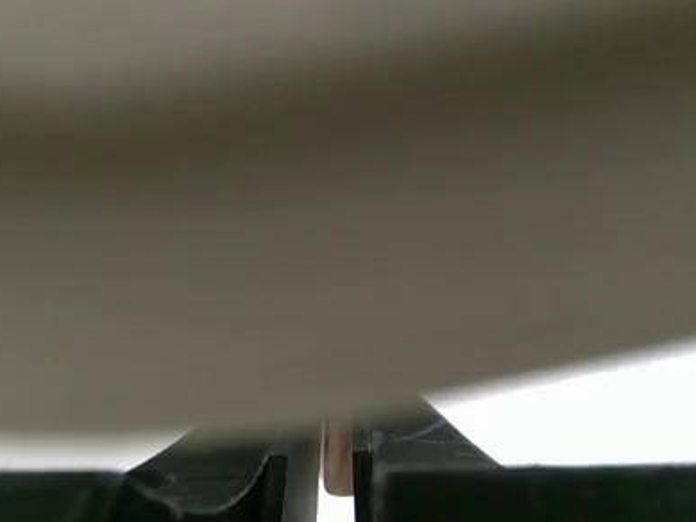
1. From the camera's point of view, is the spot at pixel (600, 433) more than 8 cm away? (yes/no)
Yes
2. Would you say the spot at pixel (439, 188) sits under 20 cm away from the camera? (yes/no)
Yes
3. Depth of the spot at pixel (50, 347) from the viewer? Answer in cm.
14.5 cm
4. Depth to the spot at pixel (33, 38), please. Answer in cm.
10.4 cm
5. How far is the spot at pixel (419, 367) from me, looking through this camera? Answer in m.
0.162 m
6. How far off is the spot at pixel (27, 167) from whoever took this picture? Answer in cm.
11.8 cm
